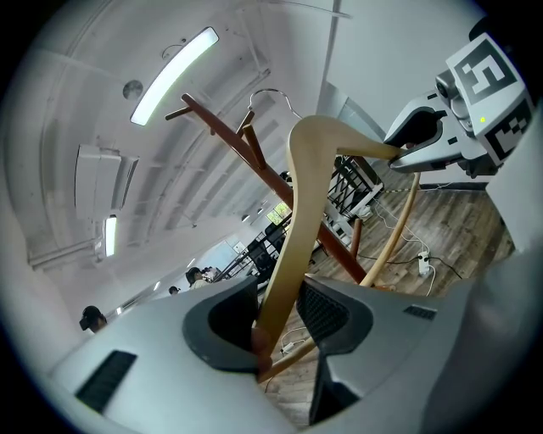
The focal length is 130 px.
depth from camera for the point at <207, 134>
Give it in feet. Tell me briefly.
I'd say 7.1 ft.

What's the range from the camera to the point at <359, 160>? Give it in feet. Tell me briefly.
The camera is 7.8 ft from the point at <359, 160>.

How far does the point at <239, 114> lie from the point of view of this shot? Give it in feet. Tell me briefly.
Estimated at 8.6 ft.

